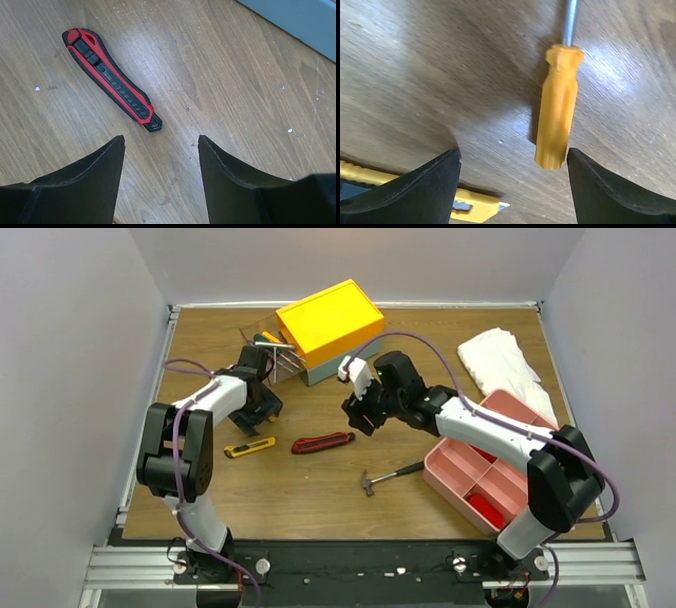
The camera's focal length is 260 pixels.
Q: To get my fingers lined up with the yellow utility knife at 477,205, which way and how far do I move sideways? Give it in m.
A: 0.022m left
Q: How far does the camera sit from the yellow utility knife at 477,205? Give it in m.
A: 0.165m
